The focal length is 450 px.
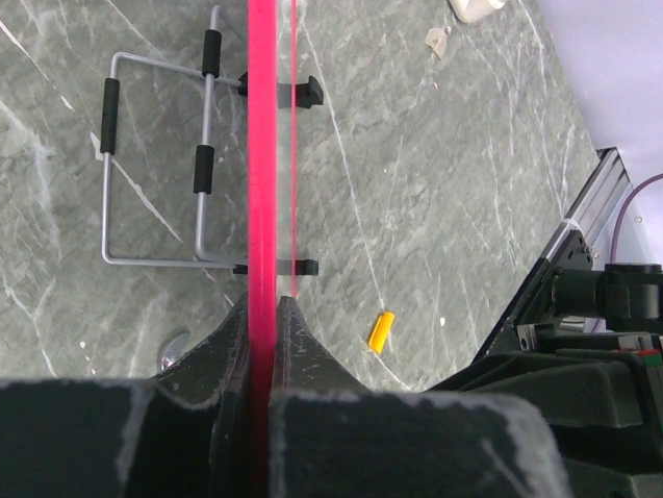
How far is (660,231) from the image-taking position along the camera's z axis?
2.705 feet

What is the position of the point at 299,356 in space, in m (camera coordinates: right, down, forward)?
(-0.007, 0.022, 0.091)

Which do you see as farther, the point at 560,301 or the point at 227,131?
the point at 560,301

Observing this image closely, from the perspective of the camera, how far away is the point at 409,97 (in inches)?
19.34

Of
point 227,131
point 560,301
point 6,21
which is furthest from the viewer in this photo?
point 560,301

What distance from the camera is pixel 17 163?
0.897 feet

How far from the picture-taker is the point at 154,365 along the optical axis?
325mm

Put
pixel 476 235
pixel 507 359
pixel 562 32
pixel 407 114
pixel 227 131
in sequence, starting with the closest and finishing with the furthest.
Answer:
1. pixel 507 359
2. pixel 227 131
3. pixel 407 114
4. pixel 476 235
5. pixel 562 32

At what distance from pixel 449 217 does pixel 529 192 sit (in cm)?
16.7

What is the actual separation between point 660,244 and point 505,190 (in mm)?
440

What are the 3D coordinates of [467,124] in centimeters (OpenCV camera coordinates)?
(16.0, -14.7, 54.8)

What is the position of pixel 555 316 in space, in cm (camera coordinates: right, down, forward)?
(30.1, 9.1, 63.4)

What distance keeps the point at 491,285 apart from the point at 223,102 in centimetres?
39.0

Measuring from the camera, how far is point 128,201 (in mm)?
315

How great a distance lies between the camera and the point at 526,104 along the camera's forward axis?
0.624 m

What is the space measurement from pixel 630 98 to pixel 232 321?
79.4 cm

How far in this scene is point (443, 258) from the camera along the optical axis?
0.520 m

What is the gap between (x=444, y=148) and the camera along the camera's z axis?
1.718 feet

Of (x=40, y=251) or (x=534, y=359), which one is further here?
(x=40, y=251)

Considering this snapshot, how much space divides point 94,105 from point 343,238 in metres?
0.240

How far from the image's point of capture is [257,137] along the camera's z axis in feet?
0.325

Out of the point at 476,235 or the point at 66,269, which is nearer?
the point at 66,269

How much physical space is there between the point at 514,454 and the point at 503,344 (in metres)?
0.595
